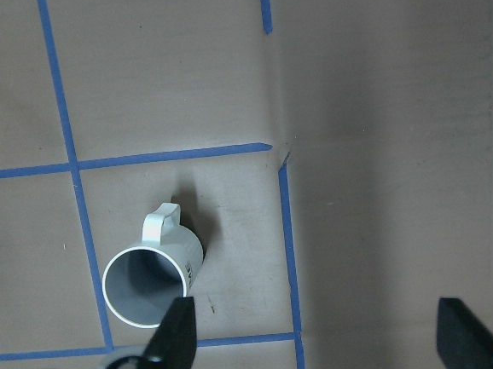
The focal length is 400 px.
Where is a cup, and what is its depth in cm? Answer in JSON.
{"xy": [154, 272], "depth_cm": 47.3}
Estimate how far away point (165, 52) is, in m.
0.429
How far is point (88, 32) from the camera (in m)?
0.426
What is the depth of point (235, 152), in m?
0.451
